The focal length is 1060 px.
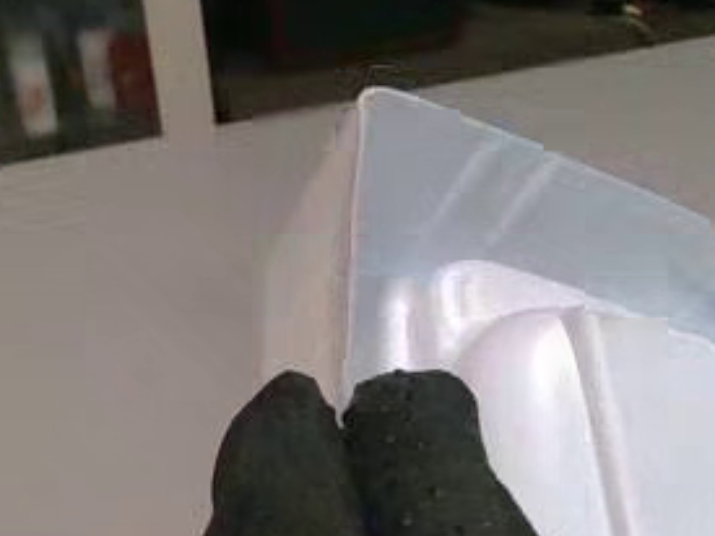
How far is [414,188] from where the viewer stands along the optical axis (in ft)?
0.437

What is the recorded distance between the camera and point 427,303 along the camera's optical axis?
0.137 m

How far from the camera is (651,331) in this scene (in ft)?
0.501

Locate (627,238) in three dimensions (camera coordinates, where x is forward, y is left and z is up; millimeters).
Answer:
(147, -36, 4)

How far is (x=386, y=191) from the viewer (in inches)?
5.19

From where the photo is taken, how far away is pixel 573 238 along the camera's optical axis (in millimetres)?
145

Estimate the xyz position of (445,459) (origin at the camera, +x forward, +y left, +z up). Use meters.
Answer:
(0.077, -0.006, -0.014)

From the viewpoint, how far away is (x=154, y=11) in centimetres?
106.7

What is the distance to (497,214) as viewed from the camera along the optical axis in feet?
0.459

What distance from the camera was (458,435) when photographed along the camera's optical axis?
0.268 feet

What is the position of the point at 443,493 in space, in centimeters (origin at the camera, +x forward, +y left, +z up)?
(7.2, -0.6, -1.6)

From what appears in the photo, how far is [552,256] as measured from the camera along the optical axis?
14.6 cm
